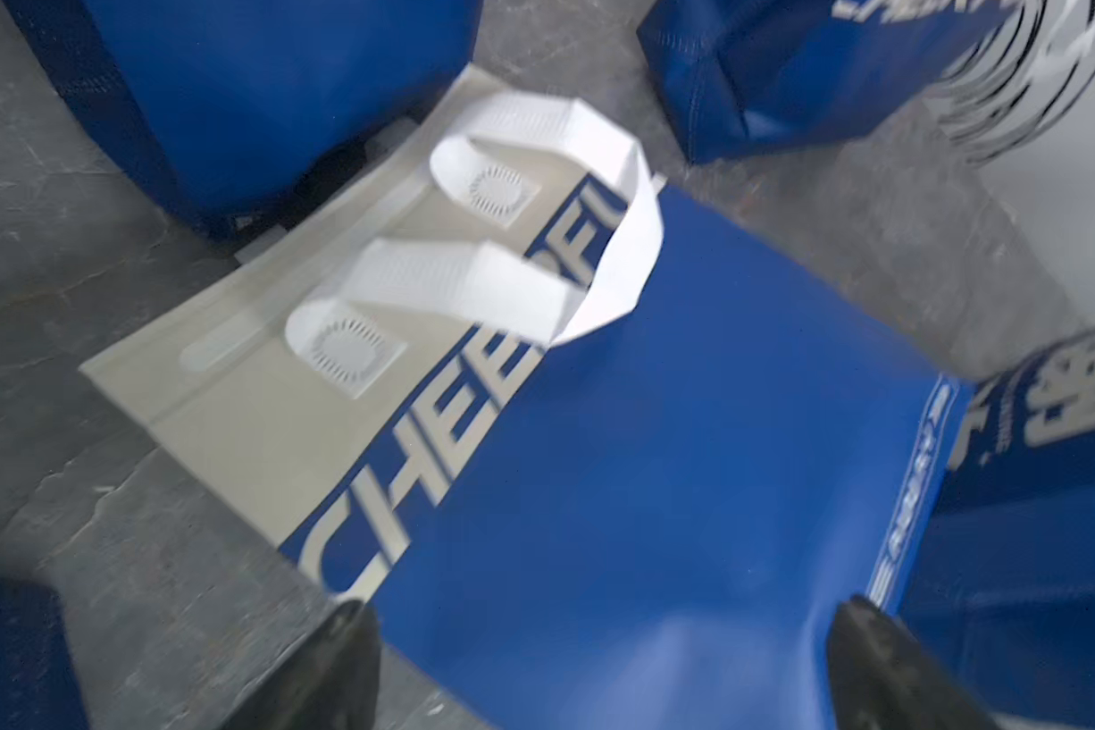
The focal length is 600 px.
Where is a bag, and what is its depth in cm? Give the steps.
Position in the image: (609, 510)
Opposite edges: (399, 651), (725, 220)
Size in the image = sqrt((725 - 399)**2 + (651 - 220)**2) = 540 px
True size ~ 18.5 cm
Depth = focal length * true size / size in the image = 600 * 18.5 / 540 = 20.6 cm
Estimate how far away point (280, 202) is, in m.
0.302
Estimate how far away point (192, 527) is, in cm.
25.6
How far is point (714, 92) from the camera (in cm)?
41.5
